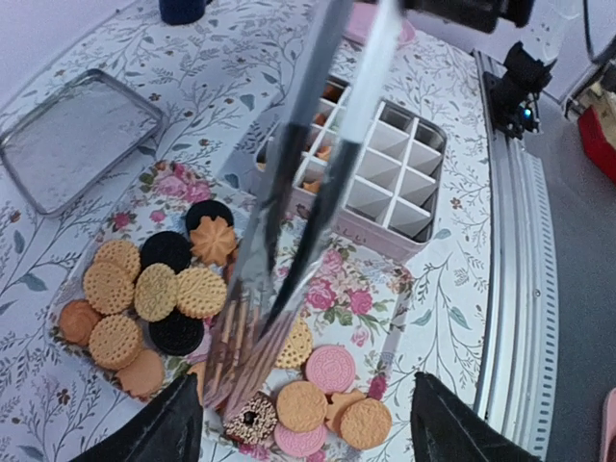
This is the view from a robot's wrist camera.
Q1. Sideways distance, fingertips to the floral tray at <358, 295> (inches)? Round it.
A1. Right by 2 in.

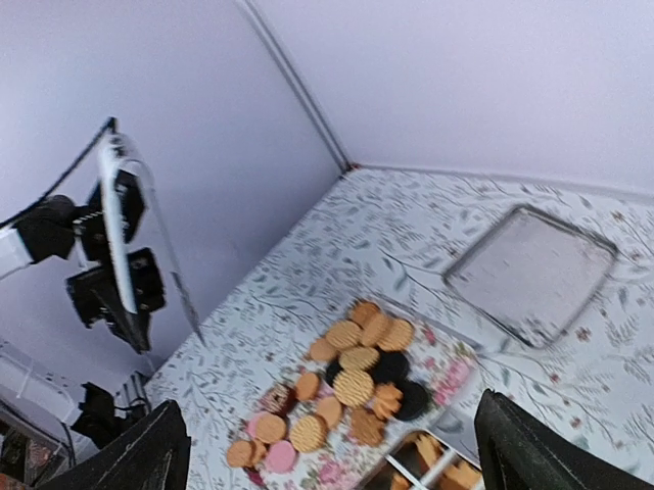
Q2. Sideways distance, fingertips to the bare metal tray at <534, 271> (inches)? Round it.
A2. Right by 10 in.

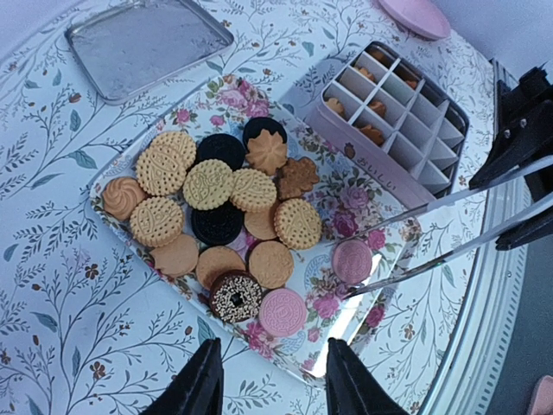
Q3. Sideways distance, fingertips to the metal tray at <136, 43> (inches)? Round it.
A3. Left by 7 in.

